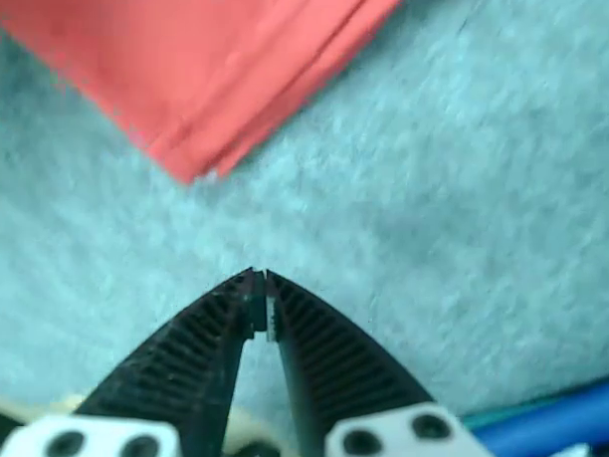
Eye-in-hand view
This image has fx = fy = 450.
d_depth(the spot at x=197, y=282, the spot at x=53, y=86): 1 inch
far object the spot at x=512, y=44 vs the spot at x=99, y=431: the spot at x=512, y=44
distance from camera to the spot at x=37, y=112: 6 inches
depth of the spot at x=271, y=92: 5 inches
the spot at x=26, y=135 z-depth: 6 inches
